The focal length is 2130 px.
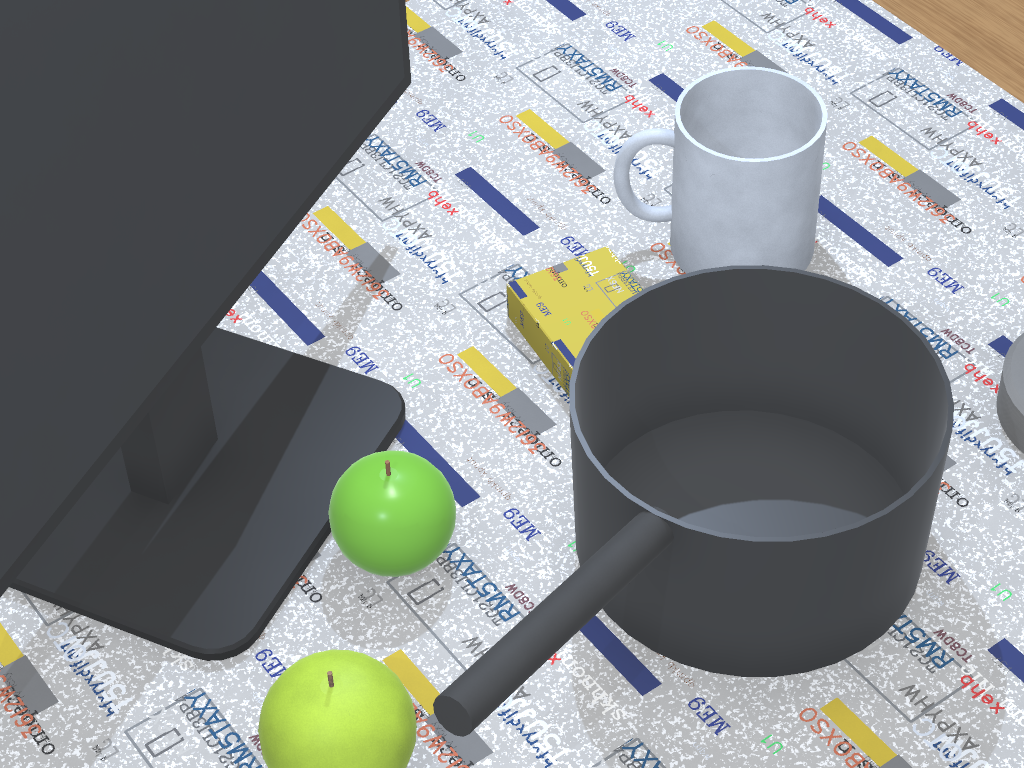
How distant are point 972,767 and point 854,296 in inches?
10.29

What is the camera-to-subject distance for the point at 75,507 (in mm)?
1211

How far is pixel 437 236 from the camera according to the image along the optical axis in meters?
1.379

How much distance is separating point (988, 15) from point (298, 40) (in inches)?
83.00

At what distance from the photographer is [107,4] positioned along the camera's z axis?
98.1cm

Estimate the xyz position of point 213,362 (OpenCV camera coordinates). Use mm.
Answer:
(-180, -13, 1289)

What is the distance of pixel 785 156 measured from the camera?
4.135 ft

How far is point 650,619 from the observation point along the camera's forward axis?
1124mm

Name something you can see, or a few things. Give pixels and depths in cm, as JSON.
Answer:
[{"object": "monitor", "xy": [140, 273], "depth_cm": 108.3}, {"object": "pot", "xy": [745, 453], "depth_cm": 123.5}]

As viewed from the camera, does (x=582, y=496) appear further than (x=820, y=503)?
No

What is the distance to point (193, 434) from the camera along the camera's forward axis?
3.983ft

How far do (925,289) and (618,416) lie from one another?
0.793ft

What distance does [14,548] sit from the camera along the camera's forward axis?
1048 millimetres

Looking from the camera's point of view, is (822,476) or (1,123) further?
(822,476)

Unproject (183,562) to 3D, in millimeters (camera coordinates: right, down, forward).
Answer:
(-182, 99, 1181)

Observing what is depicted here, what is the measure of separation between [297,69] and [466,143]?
11.04 inches

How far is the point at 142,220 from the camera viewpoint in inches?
42.07

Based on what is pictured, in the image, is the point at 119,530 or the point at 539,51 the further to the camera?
the point at 539,51
